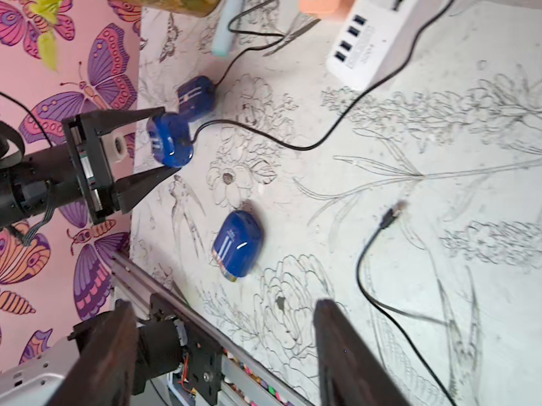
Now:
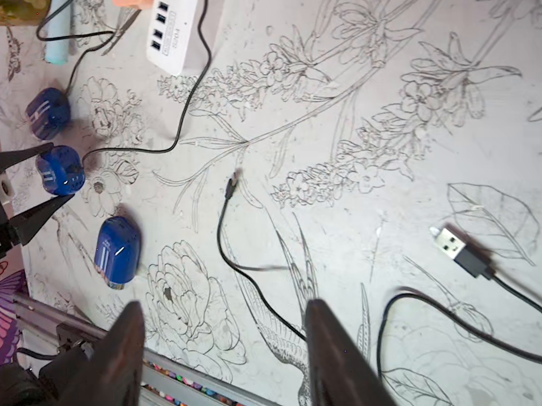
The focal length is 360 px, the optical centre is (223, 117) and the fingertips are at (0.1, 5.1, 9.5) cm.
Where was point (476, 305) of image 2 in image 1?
out of view
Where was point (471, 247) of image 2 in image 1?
out of view
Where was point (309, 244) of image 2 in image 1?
[481, 306]
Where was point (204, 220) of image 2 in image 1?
[344, 242]
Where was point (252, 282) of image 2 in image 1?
[394, 325]
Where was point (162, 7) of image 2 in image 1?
[358, 20]
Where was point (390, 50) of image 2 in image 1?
out of view
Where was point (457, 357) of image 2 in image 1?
out of view
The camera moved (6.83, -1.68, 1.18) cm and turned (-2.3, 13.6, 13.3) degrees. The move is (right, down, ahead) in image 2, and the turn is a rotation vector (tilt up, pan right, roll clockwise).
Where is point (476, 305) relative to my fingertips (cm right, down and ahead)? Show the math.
Match in image 1: out of view, so can't triangulate
Estimated depth: about 20.4 cm
Right of the camera: about 14.4 cm
Down from the camera: about 10.0 cm
From the fingertips = (right, down, depth) - fingertips = (14.4, 10.0, 20.4) - (0.1, 5.1, 9.5) = (14.3, 4.9, 10.9) cm
If I closed now, would that point be between the fingertips? no
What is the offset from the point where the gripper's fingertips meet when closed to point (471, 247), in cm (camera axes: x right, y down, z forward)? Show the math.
Match in image 1: out of view, so can't triangulate
Estimated depth: about 19.8 cm
Right of the camera: about 13.7 cm
Down from the camera: about 6.7 cm
From the fingertips = (right, down, depth) - fingertips = (13.7, 6.7, 19.8) - (0.1, 5.1, 9.5) = (13.6, 1.6, 10.3) cm
If I closed now, would that point be between the fingertips? no
